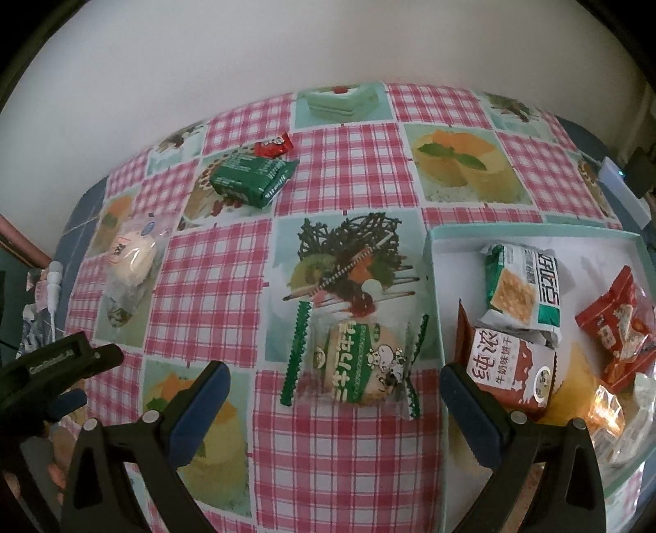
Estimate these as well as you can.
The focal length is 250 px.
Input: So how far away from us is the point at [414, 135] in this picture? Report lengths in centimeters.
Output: 22.2 cm.
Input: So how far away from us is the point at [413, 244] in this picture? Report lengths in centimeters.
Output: 18.0 cm.
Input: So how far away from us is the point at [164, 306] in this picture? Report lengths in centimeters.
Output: 19.7 cm.
